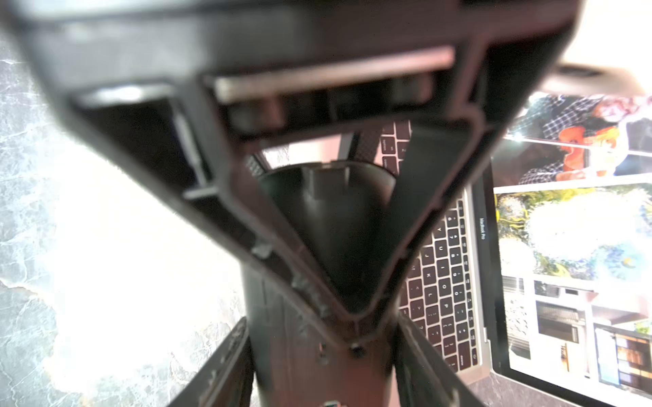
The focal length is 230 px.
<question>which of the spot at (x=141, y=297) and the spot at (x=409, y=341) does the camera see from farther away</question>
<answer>Farther: the spot at (x=141, y=297)</answer>
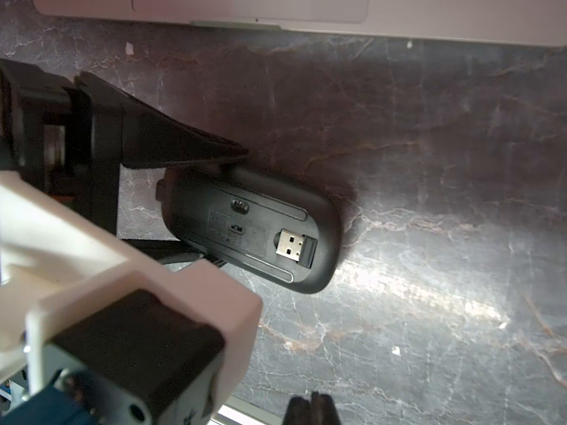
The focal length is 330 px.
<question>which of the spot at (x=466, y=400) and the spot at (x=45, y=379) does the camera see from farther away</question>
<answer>Farther: the spot at (x=466, y=400)</answer>
